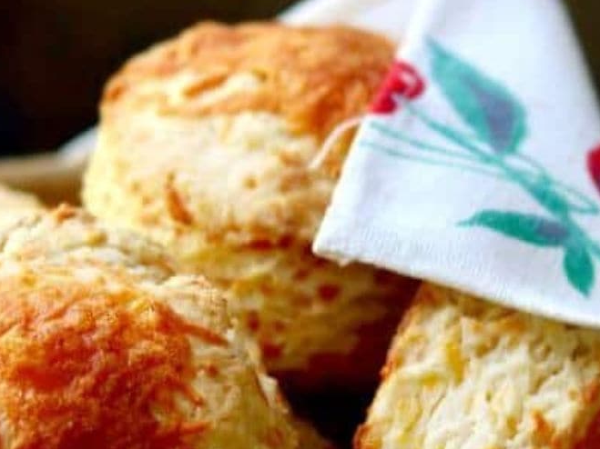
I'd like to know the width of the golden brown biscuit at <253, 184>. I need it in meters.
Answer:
0.060
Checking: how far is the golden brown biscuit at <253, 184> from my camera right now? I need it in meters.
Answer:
0.437
